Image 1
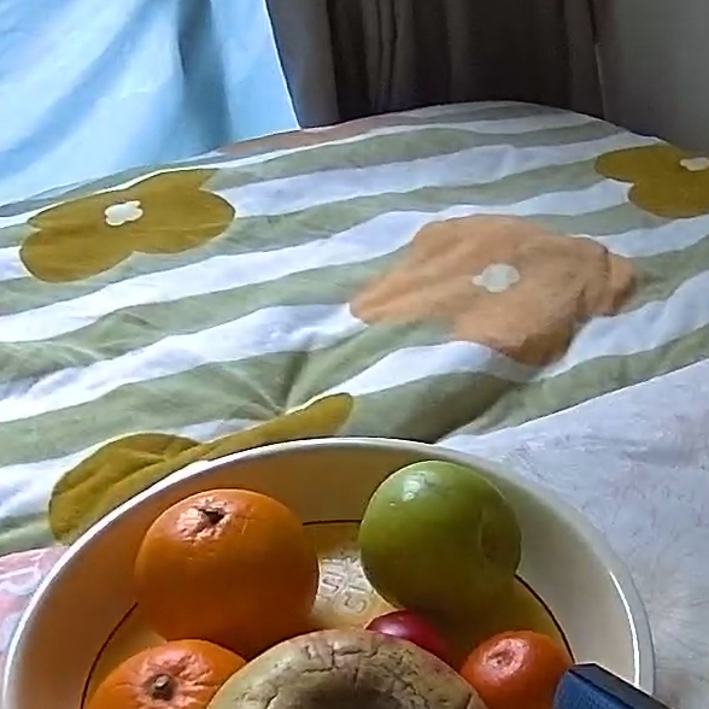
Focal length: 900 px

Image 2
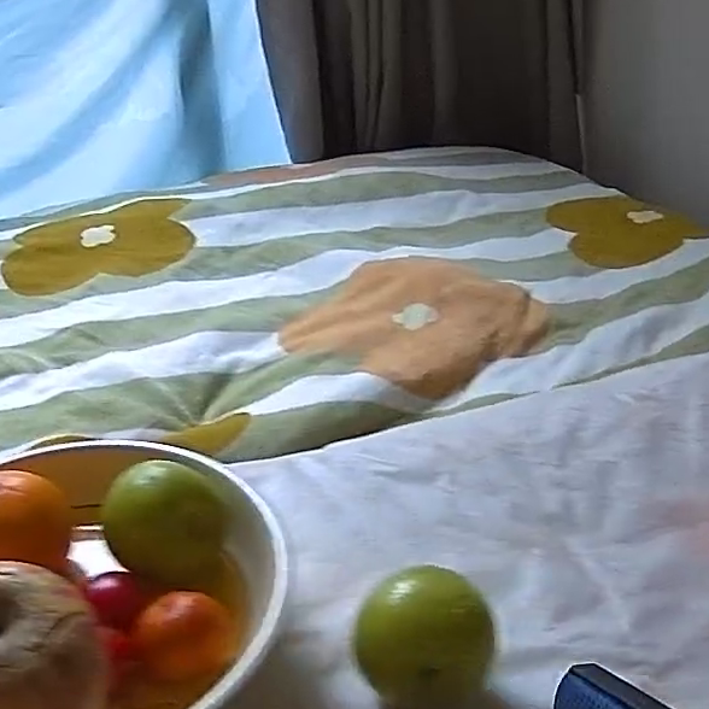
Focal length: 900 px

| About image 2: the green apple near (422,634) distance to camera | 31 cm. |
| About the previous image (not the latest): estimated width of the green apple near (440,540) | 5 cm. |
